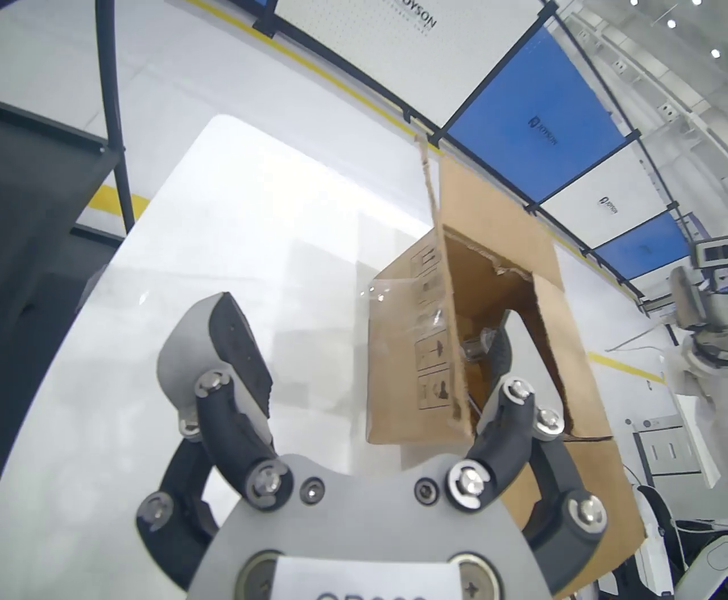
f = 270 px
Please tell me the depth of the spot at pixel (x=586, y=152) as seen from the camera.
Options: 1185 mm | 2366 mm | 297 mm | 593 mm
=> 2366 mm
Please tell me the depth of the spot at pixel (x=528, y=142) as seen from the camera.
Options: 4960 mm | 2313 mm | 10638 mm
=> 2313 mm
Please tell me the depth of the spot at pixel (x=534, y=259) as seen from the camera.
Options: 432 mm | 228 mm
=> 432 mm
Please tell me the depth of the spot at pixel (x=118, y=276) as seen from the camera.
Options: 553 mm | 267 mm
=> 267 mm
Please tell me the depth of the spot at pixel (x=144, y=58) as seen from the camera.
Options: 531 mm | 1112 mm | 1610 mm | 769 mm
=> 1112 mm
